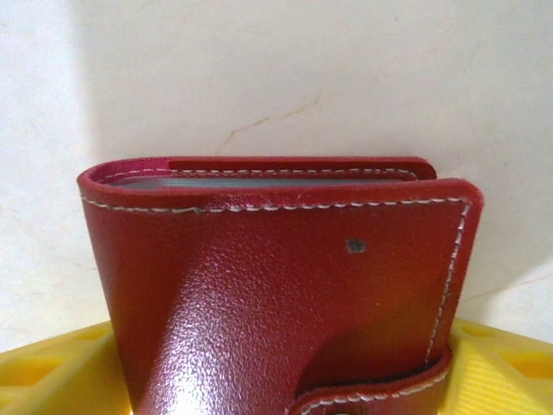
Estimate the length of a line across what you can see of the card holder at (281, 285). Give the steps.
Real size ≈ 7.1 cm
Edge pixels: (103, 286), (461, 286)
Size in pixels = 461 - 103 = 358 px
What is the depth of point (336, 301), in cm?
6.3
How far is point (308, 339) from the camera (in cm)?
6.5
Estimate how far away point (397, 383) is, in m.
0.069
